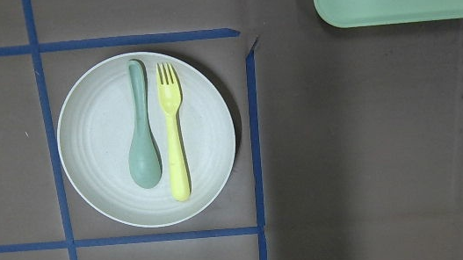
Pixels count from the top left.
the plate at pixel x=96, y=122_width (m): 0.202
